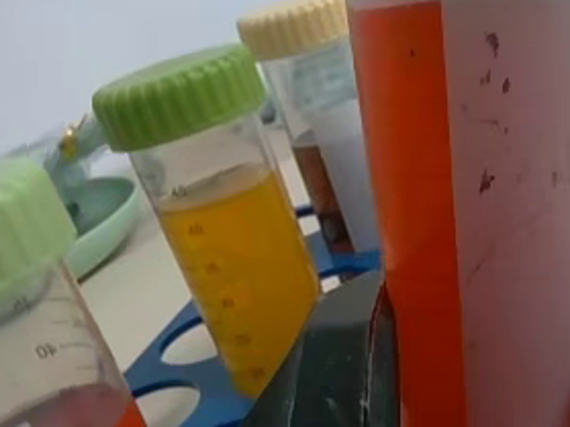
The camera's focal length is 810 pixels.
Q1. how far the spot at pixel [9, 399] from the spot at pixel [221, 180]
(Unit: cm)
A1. About 7 cm

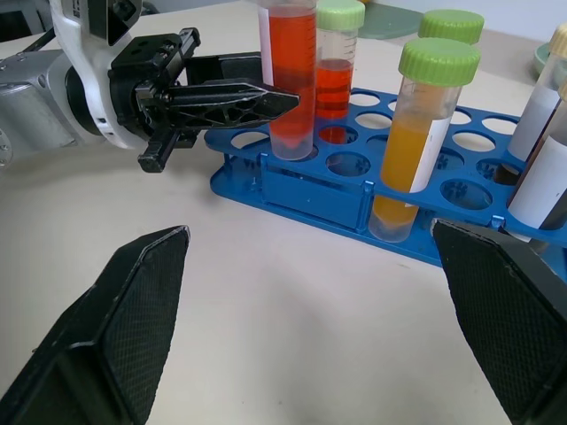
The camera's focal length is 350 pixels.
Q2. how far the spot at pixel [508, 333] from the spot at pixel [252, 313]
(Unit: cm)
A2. About 14 cm

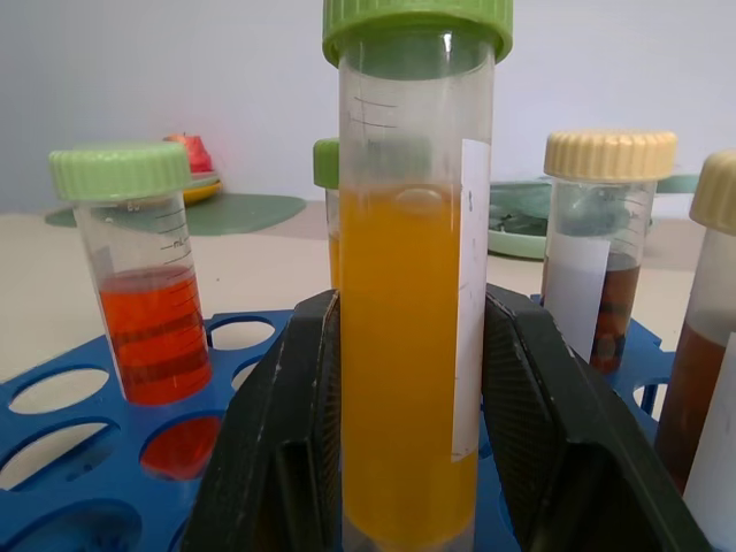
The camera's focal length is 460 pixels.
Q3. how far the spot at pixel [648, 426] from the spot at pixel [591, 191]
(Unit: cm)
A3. About 7 cm

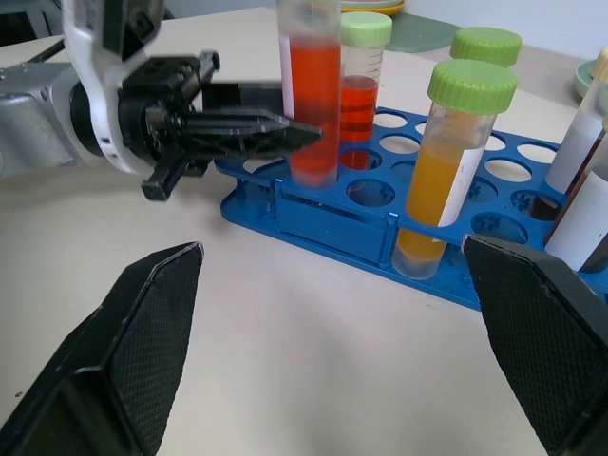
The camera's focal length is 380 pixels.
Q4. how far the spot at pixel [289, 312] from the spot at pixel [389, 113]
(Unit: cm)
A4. About 18 cm

